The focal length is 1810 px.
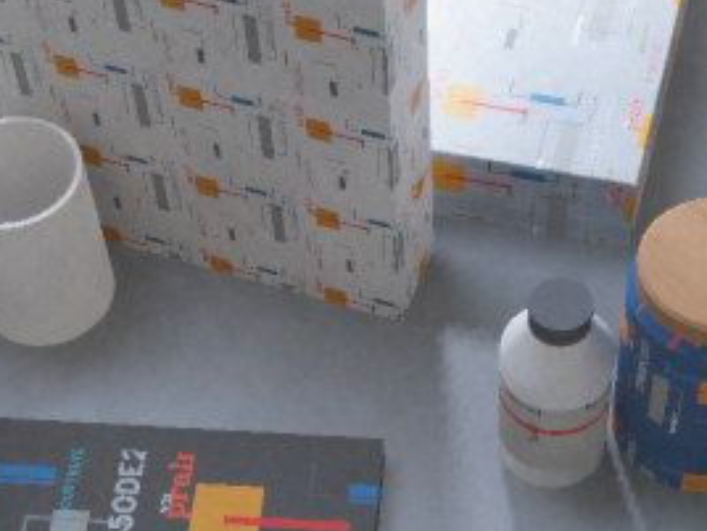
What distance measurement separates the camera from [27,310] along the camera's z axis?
951 millimetres

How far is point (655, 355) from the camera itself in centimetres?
82.2

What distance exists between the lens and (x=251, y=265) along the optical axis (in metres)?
0.98

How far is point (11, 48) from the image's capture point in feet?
2.99

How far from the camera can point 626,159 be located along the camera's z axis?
96.0cm
